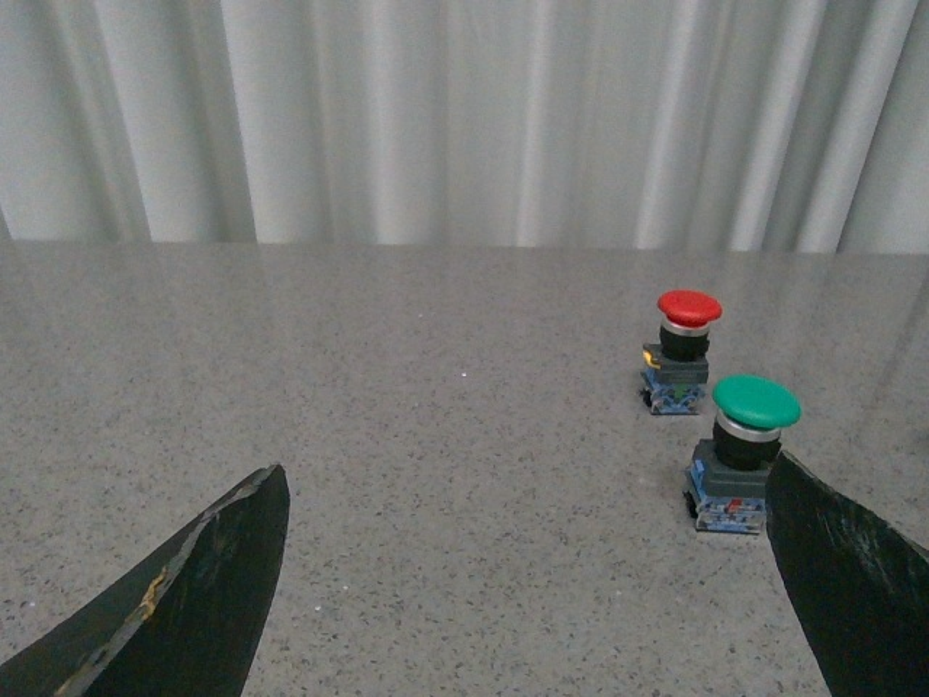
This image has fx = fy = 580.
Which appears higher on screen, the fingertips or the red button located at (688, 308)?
In the camera image, the red button located at (688, 308) appears higher than the fingertips.
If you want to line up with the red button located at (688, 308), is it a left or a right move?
Confirmed: right.
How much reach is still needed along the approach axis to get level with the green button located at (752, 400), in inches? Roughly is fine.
5 in in the pointing direction.
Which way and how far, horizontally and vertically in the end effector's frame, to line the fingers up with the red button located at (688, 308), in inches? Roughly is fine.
Move 5 in right and 3 in down.
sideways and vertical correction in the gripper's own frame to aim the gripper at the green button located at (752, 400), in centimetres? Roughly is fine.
Go 12 cm right and 8 cm down.
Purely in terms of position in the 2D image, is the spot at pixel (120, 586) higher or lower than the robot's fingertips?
The spot at pixel (120, 586) is lower in the 2D image.
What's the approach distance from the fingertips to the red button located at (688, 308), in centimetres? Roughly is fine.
About 24 cm.
